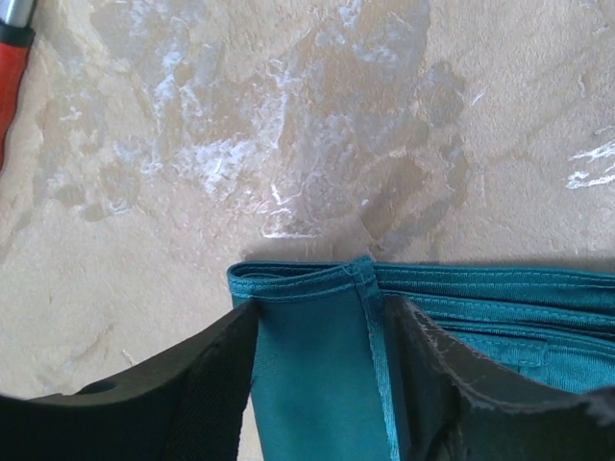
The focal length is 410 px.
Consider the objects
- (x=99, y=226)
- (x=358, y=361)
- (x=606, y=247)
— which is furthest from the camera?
(x=99, y=226)

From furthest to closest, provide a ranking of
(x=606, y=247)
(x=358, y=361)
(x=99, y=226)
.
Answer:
(x=99, y=226) → (x=358, y=361) → (x=606, y=247)

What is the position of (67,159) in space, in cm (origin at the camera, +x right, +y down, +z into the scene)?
(-9.5, -2.8, 17.5)

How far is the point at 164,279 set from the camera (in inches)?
7.00

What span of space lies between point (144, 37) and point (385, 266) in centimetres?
11.8

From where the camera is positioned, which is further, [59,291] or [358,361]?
[59,291]

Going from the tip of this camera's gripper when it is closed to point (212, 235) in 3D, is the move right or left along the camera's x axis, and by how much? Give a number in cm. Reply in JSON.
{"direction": "left", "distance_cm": 4.4}

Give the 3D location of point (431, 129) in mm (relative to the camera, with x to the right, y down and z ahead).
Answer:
(41, -33, 132)

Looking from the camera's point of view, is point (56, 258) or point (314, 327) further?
point (56, 258)

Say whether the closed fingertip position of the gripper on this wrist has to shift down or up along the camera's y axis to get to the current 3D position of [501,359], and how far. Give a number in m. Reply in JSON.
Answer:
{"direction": "down", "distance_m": 0.019}

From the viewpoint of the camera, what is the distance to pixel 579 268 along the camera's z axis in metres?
0.129

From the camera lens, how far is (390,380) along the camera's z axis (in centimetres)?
14.8

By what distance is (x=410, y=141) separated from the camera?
0.135m

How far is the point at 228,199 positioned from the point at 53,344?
0.121m

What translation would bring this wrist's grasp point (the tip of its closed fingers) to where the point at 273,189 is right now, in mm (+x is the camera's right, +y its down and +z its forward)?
(-20, -41, 5)

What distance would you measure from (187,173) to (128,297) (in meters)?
0.065

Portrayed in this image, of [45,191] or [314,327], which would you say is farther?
[45,191]

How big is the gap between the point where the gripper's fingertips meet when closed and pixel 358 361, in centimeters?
2.6

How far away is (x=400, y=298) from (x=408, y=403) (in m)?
0.047

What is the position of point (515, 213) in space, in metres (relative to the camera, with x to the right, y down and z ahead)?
(0.069, -0.006, 0.131)

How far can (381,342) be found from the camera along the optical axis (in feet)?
0.490

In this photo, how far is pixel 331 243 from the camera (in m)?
0.152

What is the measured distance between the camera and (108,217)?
17.8 cm

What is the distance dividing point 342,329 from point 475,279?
0.166ft

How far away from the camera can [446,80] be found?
4.98 inches

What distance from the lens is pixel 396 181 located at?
14.0 cm

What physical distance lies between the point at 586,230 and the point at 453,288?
0.155 ft
